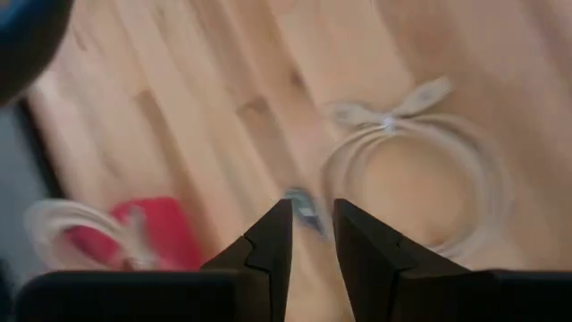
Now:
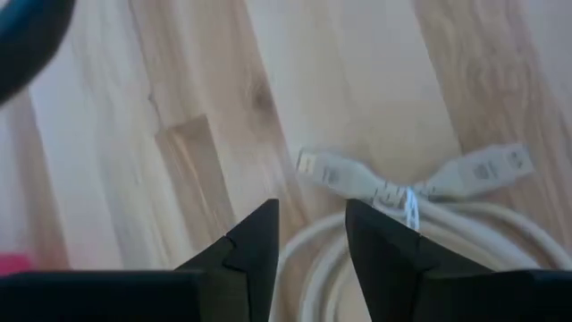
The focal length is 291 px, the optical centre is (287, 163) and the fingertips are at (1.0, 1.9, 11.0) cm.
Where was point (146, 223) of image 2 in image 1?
[241, 168]
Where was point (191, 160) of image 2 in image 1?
[260, 123]
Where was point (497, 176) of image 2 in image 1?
[433, 96]
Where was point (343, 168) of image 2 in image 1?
[349, 109]
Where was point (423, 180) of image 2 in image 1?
[396, 106]
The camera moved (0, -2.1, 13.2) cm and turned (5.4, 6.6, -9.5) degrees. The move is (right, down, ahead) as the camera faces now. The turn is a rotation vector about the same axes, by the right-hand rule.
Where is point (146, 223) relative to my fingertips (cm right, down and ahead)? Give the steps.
Same point in image 1: (241, 168)
Lens distortion: small
Without the rotation = (241, 168) rotated by (-5.4, -6.6, 9.5) degrees = (203, 185)
Parallax in x = 203 - 146 = 57 px
Pixels from centre = 203 - 287 = -84 px
Depth = (focal length × move right - pixels from centre × move ahead) / parallax = (291 × 0 - (-84) × 13.2) / 57 = (0 - (-1108.8)) / 57 = 1108.8 / 57 = 19.5 cm
Right of the camera ≈ -9.6 cm
Down from the camera ≈ 4.0 cm
From the fingertips = (right, down, depth) - fingertips = (-9.6, 4.0, 19.5) - (1.0, 1.9, 11.0) = (-10.6, 2.1, 8.5) cm
Is that point where the fingertips would close? no
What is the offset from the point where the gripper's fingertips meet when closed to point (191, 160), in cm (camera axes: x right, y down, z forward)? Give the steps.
Same point in image 1: (260, 123)
Lens distortion: small
Without the rotation = (260, 123) rotated by (-5.4, -6.6, 9.5) degrees = (231, 143)
Parallax in x = 231 - 191 = 40 px
Pixels from centre = 231 - 287 = -56 px
Depth = (focal length × move right - pixels from centre × move ahead) / parallax = (291 × 0 - (-56) × 13.2) / 40 = (0 - (-739.2)) / 40 = 739.2 / 40 = 18.5 cm
Right of the camera = (x - centre x) × depth / focal length = (191 - 287) × 18.5 / 291 = -6.1 cm
Down from the camera = (y - centre y) × depth / focal length = (160 - 163) × 18.5 / 291 = -0.2 cm
From the fingertips = (right, down, depth) - fingertips = (-6.1, -0.2, 18.5) - (1.0, 1.9, 11.0) = (-7.1, -2.1, 7.5) cm
Is that point where the fingertips would close? no
